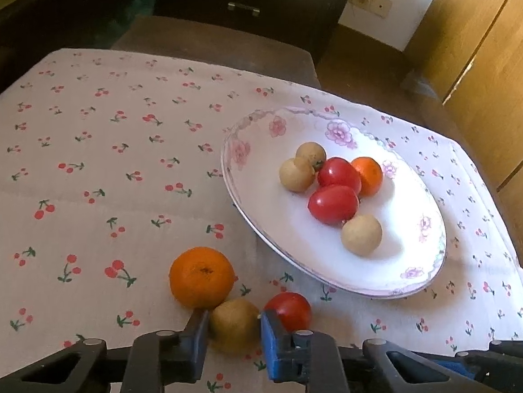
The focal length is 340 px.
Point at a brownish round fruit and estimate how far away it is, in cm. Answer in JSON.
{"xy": [233, 331], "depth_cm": 14.5}
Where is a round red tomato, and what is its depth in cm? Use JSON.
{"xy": [336, 171], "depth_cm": 24.1}
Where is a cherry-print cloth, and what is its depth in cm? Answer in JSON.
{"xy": [44, 234], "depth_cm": 18.1}
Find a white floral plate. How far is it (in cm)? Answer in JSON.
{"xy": [408, 258], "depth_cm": 22.9}
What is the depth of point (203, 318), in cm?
13.7
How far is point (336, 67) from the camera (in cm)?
108.6
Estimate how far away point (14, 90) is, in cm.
25.1
